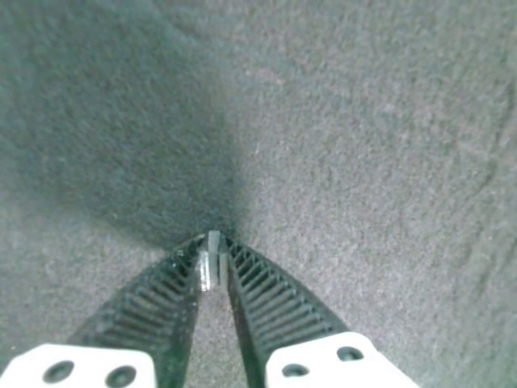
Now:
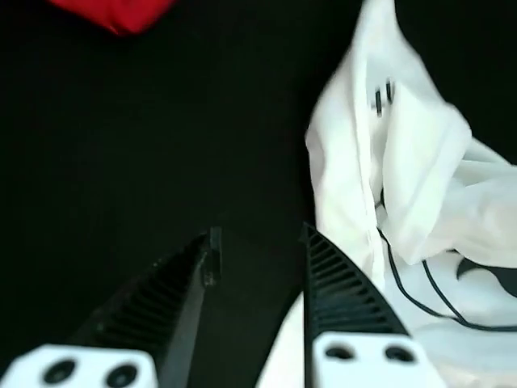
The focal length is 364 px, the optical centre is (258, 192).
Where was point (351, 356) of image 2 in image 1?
on the gripper
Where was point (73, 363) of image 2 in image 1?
on the gripper
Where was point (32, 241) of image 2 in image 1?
out of view
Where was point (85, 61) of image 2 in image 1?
out of view
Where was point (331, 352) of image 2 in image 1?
on the gripper
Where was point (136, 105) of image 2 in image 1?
out of view
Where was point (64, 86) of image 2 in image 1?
out of view
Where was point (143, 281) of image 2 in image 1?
on the gripper
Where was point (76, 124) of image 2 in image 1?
out of view
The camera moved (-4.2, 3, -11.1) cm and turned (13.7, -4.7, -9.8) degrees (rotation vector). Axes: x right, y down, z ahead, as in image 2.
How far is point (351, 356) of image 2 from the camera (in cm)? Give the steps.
In image 1: it moves with the camera, so can't triangulate
Depth by eye ~ 7.7 cm
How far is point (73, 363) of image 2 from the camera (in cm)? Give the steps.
In image 1: it moves with the camera, so can't triangulate
Depth by eye ~ 7.1 cm
